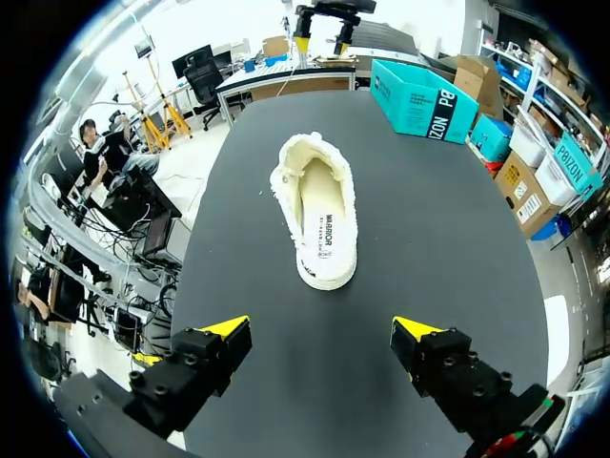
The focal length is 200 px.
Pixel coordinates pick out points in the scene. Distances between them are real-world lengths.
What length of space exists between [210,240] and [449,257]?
389 mm

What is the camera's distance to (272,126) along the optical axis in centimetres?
47.0

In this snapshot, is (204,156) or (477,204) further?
(204,156)

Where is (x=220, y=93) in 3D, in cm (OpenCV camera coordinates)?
(-68.9, -105.4, 100.1)

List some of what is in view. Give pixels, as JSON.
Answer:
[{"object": "insole", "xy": [320, 218]}]

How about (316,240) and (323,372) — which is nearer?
(323,372)

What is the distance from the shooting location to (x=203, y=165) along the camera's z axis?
1734 mm

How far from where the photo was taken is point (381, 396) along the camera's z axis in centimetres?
18.3

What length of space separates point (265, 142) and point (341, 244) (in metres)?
0.342

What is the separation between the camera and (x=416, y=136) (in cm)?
42.2

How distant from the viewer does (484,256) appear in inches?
10.20

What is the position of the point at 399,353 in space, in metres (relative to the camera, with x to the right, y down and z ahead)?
(0.042, 0.056, 0.085)

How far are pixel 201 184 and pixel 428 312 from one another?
192.3 centimetres

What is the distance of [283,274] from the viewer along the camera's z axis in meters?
0.269

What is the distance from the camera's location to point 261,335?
0.230 m

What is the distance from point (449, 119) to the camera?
1.166ft

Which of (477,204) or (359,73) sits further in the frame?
(359,73)

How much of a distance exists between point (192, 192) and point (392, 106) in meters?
1.764
